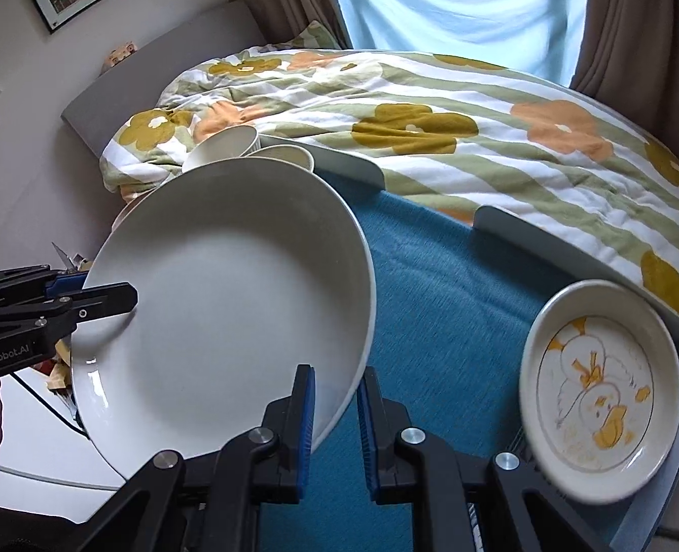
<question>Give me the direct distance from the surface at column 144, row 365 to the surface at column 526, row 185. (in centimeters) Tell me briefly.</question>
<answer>63.9 centimetres</answer>
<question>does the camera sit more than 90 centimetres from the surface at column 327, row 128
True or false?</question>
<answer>false</answer>
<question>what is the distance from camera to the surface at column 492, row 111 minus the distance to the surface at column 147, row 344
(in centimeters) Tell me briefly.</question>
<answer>50.7 centimetres more distance.</answer>
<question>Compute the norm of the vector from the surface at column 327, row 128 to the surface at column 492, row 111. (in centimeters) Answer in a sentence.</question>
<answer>My estimate is 43.3 centimetres.</answer>
